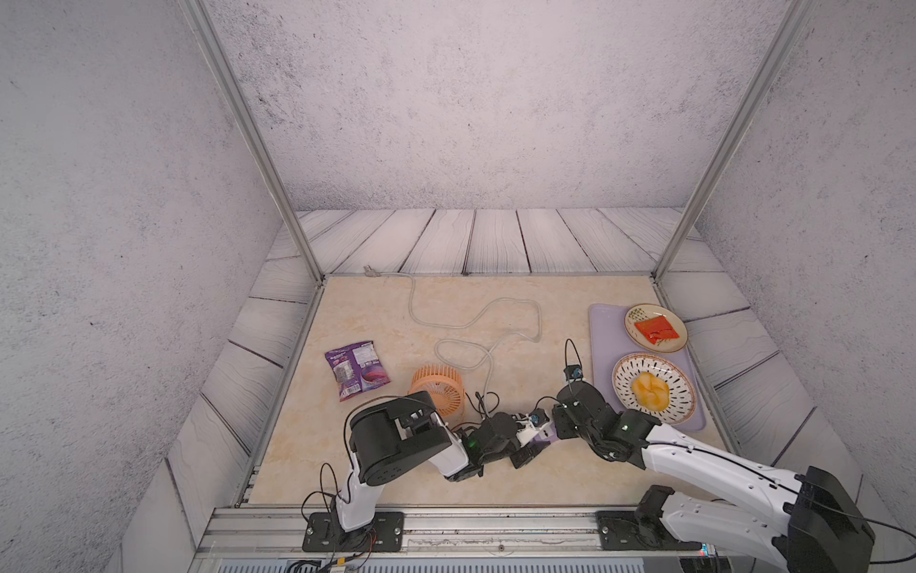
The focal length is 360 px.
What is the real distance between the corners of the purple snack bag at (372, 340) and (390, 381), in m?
0.139
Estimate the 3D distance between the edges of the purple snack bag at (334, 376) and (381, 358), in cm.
13.0
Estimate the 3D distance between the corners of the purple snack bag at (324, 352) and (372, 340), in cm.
13.4
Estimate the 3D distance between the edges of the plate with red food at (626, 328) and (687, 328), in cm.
17.5
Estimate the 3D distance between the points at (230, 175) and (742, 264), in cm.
125.0
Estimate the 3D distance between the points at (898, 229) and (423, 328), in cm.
98.7
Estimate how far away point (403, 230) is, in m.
1.130
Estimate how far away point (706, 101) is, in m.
0.857
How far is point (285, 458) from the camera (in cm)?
85.1
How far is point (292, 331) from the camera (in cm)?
111.6
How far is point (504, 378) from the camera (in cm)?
98.9
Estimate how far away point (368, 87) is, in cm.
83.4
